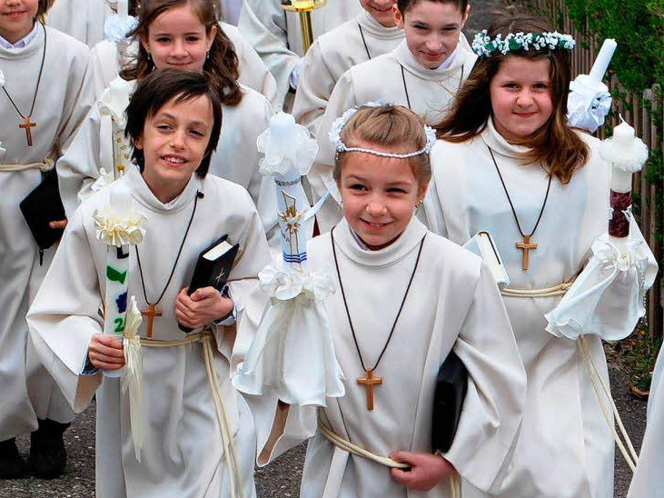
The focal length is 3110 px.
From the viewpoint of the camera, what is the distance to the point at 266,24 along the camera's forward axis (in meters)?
15.1

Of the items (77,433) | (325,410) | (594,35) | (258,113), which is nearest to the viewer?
(325,410)

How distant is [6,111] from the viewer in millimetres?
11722

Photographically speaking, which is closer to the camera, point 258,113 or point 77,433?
point 258,113

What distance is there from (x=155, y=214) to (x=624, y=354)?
5.85 meters

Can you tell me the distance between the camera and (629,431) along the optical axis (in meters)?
13.0

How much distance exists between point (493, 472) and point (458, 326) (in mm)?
412

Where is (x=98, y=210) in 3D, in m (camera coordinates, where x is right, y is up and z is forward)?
(-0.65, 0.11, 8.64)

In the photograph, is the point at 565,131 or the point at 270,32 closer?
the point at 565,131

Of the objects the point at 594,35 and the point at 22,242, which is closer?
the point at 22,242

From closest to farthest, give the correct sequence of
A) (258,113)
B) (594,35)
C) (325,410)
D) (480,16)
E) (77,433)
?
(325,410), (258,113), (77,433), (594,35), (480,16)

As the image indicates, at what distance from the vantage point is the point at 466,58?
12150mm

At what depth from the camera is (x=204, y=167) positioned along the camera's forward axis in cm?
942

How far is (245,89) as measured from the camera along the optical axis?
1129 centimetres

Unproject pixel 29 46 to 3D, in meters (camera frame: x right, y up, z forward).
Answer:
(-1.15, 0.77, 11.84)

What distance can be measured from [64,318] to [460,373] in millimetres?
1411

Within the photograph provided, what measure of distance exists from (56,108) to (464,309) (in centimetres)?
379

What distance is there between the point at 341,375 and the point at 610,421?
5.75ft

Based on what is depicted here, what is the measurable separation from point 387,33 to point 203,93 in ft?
13.7

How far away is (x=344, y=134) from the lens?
840cm

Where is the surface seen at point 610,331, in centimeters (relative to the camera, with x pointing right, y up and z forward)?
(85, -25, 946)

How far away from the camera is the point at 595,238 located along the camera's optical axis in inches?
383

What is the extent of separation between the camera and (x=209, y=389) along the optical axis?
9.60 meters
